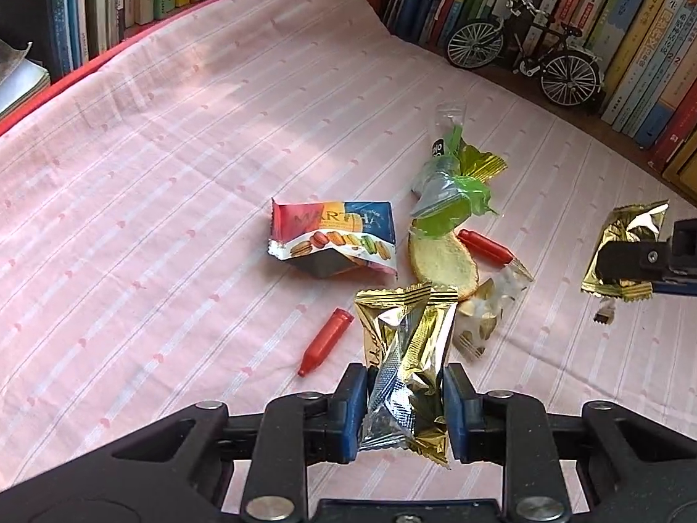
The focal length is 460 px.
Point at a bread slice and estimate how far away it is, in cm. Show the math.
Position in the image: (440, 260)
Opposite edges: (412, 267), (476, 266)
Span in the image = √((476 − 412)² + (267 − 266)²) = 64 px
Actual span ≈ 4.1 cm
Depth = focal length × actual span ÷ span in the image = 460 × 4.1 ÷ 64 = 29.5 cm
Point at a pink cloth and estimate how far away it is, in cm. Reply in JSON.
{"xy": [100, 285], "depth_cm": 23.5}
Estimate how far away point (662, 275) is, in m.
0.17
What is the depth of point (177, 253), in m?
0.26
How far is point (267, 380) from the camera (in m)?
0.23
